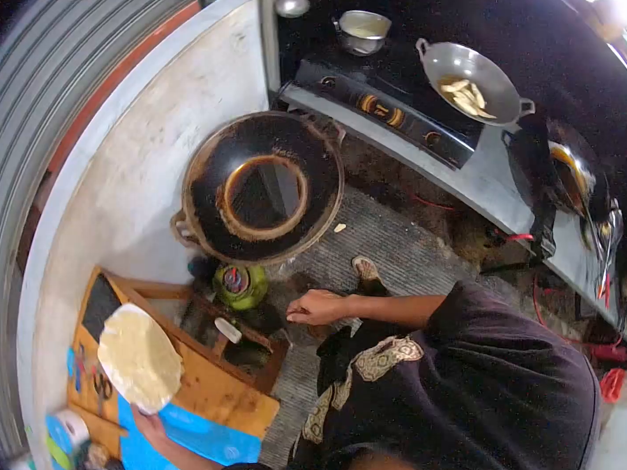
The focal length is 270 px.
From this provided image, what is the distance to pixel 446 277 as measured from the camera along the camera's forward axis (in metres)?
1.37

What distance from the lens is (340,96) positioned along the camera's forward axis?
851 millimetres

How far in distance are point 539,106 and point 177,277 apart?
174.4cm

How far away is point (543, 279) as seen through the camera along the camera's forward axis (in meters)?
1.31

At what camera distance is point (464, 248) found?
1.43 m

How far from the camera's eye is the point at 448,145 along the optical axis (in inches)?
31.67

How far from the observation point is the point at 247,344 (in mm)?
1091

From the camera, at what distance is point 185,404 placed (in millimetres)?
484

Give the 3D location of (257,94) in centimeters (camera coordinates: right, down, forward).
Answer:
(-22.7, -51.9, 90.5)

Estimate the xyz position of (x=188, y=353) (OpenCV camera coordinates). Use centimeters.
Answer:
(-28.5, 25.0, 51.0)

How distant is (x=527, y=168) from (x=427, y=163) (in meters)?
0.52

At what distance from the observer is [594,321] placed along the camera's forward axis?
3.751 ft

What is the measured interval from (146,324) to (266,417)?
332mm

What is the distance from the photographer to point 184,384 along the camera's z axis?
500mm

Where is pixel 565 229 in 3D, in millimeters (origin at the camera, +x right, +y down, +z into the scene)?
(1104, -42, 819)
